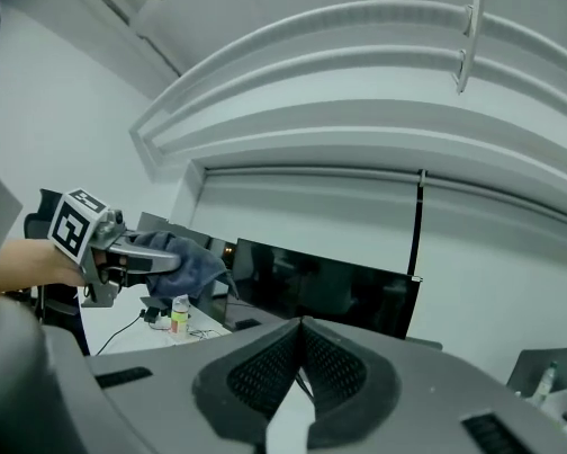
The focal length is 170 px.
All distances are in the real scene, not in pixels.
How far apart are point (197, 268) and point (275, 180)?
39.95 inches

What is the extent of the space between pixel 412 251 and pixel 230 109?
56.71 inches

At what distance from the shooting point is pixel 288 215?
3.483ft

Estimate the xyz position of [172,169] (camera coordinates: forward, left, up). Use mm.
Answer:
(1581, 1142, 584)

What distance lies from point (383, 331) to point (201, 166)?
1.782m

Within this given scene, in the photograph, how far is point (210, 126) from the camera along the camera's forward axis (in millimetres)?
1225

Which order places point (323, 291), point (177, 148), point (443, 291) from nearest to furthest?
1. point (323, 291)
2. point (443, 291)
3. point (177, 148)

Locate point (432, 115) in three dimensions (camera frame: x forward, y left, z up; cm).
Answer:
(55.2, -69.5, 55.1)

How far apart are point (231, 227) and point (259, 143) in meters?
0.620

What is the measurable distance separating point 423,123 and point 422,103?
11.3 cm

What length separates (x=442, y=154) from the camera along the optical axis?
549 mm

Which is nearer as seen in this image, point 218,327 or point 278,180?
point 218,327

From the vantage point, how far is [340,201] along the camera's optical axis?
933 mm

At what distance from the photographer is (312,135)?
879 millimetres

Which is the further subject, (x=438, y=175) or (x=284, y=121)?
(x=284, y=121)

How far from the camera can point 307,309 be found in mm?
470

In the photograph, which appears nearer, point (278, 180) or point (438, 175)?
point (438, 175)

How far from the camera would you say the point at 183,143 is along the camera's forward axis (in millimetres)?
1537

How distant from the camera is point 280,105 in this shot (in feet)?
2.930

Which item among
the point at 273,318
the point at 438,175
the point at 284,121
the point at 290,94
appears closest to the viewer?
the point at 273,318

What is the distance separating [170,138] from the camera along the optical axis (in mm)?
1555

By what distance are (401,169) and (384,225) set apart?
33.4 centimetres

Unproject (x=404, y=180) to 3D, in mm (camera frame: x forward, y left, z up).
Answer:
(779, -654, 260)
